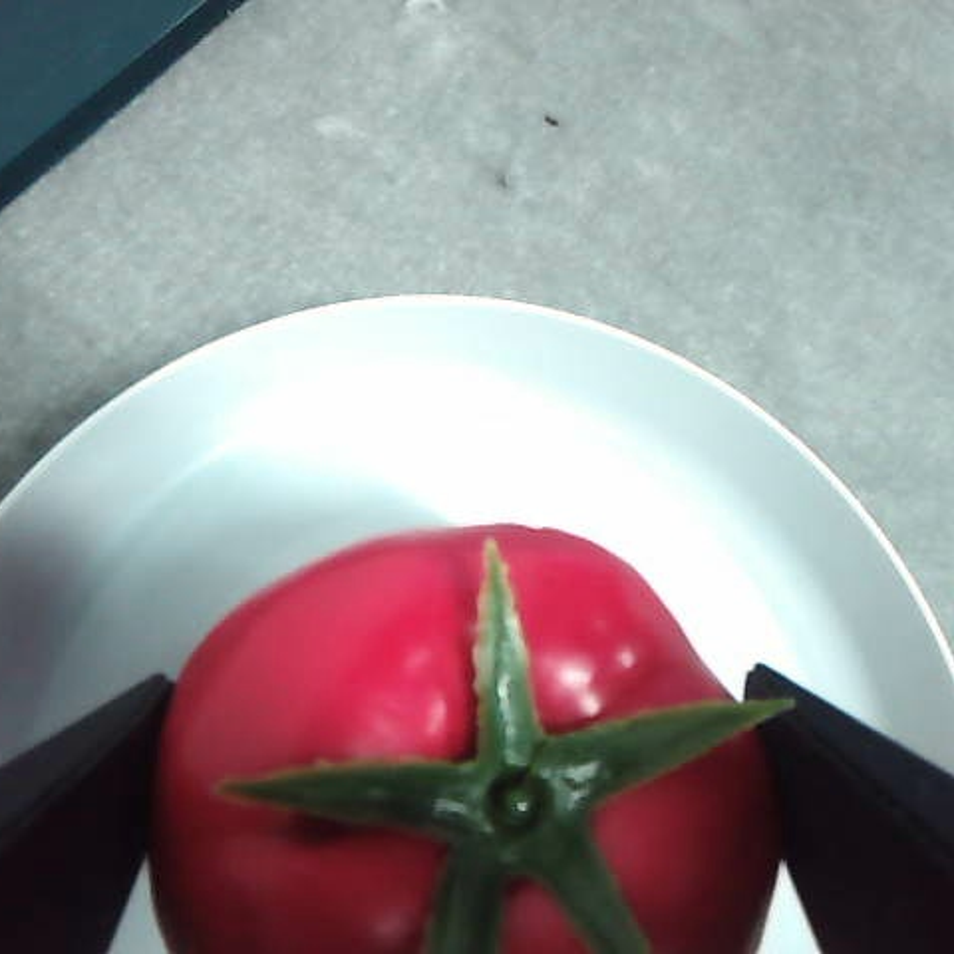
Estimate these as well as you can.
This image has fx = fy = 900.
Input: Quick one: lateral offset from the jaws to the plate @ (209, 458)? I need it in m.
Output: Just about 0.049 m left.
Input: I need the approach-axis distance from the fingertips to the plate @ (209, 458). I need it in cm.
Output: Around 5.7 cm forward.
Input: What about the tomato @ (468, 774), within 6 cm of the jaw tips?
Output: Yep.
